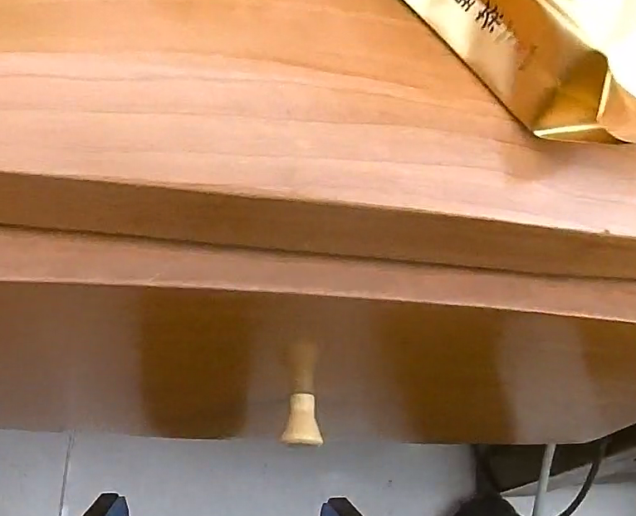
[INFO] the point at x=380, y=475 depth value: 52.9 cm
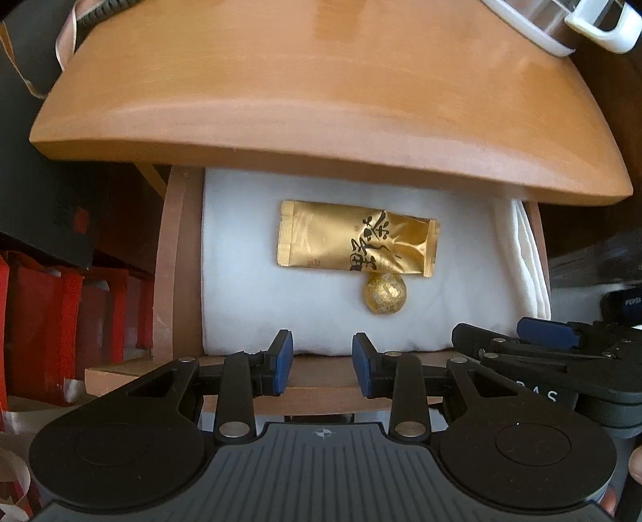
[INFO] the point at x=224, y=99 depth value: 11.7 cm
